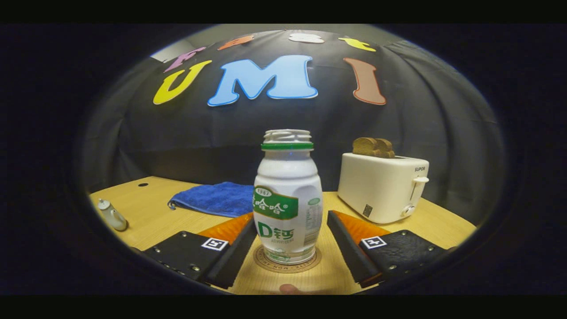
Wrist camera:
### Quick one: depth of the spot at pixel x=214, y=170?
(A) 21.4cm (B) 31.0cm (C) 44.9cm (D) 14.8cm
(C) 44.9cm

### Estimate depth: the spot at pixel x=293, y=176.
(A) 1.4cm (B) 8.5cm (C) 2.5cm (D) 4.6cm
(B) 8.5cm

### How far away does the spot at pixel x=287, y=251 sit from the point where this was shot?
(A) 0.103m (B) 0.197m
(A) 0.103m

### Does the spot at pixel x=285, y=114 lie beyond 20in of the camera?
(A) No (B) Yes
(A) No

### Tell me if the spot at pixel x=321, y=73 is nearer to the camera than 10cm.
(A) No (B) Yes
(A) No

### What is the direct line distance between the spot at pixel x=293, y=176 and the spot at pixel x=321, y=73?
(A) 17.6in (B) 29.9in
(A) 17.6in

